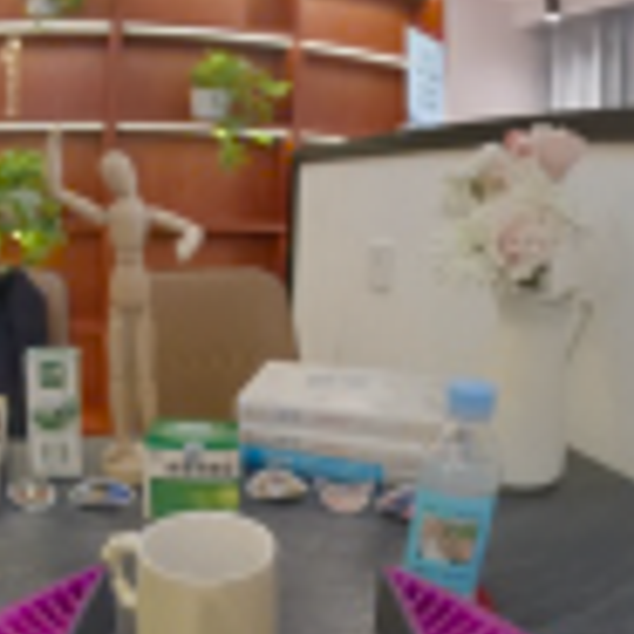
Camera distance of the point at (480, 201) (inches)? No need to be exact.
25 inches

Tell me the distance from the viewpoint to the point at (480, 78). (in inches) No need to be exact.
108 inches

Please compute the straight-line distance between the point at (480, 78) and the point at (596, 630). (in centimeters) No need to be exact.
286 centimeters

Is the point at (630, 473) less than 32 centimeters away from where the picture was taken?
no

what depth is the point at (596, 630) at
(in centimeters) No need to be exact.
35 centimeters

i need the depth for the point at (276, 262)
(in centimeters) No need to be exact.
274 centimeters

